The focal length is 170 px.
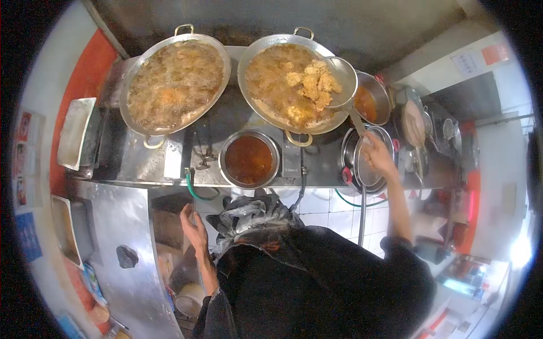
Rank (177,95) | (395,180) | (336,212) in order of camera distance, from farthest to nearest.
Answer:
1. (336,212)
2. (177,95)
3. (395,180)

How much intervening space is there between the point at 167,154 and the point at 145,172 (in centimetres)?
18.5

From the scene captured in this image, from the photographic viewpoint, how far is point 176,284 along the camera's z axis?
0.97m

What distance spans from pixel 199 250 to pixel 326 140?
710mm

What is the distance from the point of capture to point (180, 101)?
0.52 meters

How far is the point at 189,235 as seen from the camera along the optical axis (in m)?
0.46

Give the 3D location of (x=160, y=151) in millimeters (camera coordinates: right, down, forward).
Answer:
(-565, -92, 703)

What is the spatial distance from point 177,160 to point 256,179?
359 millimetres

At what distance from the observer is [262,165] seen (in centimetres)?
74.4

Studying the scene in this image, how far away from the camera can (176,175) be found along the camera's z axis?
665 millimetres

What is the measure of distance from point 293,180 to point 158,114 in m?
0.63

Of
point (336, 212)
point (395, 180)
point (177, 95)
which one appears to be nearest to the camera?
point (395, 180)

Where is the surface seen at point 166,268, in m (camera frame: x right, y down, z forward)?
(-0.842, 0.752, 0.965)

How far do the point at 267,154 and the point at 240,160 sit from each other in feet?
0.40

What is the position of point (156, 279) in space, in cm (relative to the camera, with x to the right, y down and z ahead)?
(-50.5, 46.0, 48.3)

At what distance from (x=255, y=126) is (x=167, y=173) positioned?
45.8cm

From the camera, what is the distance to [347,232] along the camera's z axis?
171.4cm

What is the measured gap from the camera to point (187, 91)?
1.732ft

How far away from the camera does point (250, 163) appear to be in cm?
74.1

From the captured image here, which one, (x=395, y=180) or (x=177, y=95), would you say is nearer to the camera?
(x=395, y=180)

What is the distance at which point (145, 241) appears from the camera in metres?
0.48

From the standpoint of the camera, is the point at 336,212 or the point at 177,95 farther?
the point at 336,212
